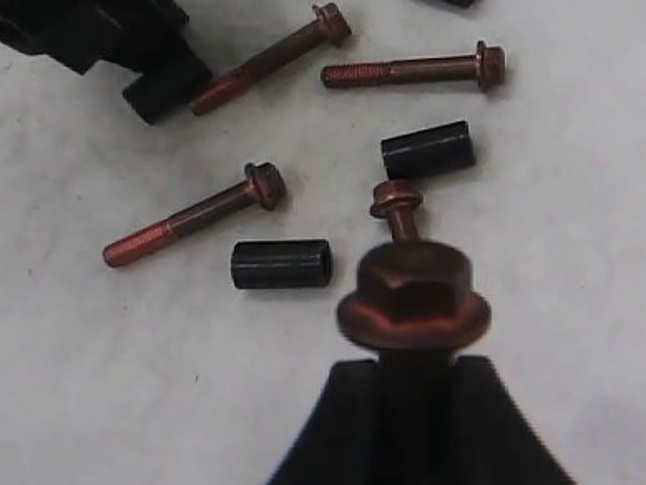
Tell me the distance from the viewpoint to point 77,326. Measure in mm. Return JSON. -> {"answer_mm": 321}
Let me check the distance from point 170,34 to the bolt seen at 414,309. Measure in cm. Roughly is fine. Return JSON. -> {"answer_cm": 27}
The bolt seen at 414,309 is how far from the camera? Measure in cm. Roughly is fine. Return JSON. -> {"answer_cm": 10}
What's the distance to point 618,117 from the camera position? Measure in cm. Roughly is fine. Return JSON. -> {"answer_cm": 30}
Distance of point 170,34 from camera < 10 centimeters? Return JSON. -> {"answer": false}
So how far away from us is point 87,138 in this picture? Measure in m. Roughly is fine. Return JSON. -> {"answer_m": 0.34}
